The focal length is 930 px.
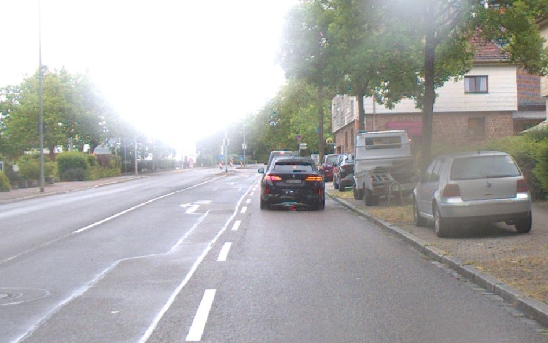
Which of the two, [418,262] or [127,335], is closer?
[127,335]

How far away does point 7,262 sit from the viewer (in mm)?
14088

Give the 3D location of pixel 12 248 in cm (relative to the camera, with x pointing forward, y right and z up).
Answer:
(1637, -448, -126)

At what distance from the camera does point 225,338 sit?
26.0 feet

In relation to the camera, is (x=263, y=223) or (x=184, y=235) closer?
(x=184, y=235)

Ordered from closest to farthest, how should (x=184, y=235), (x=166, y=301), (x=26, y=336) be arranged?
(x=26, y=336) → (x=166, y=301) → (x=184, y=235)

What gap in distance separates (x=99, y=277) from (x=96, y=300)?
2.25m

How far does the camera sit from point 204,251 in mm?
15429

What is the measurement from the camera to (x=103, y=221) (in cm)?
2280

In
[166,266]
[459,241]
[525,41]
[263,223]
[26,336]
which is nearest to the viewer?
[26,336]

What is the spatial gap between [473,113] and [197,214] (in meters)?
36.7

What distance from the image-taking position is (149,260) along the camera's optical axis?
556 inches

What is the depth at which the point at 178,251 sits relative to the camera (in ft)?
50.8

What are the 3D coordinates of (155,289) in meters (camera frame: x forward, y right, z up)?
(10.90, -1.36, -1.30)

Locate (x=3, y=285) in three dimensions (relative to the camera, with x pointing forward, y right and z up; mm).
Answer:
(11217, -3172, -1270)

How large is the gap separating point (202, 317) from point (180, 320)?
242 millimetres

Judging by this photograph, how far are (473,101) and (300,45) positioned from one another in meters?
28.0

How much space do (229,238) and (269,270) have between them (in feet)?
17.8

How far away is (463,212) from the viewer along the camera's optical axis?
16.1 meters

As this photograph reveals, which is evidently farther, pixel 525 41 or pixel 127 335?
pixel 525 41

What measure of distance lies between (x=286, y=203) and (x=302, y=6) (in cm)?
1080

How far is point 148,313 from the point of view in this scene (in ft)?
30.2

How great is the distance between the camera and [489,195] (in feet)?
53.0
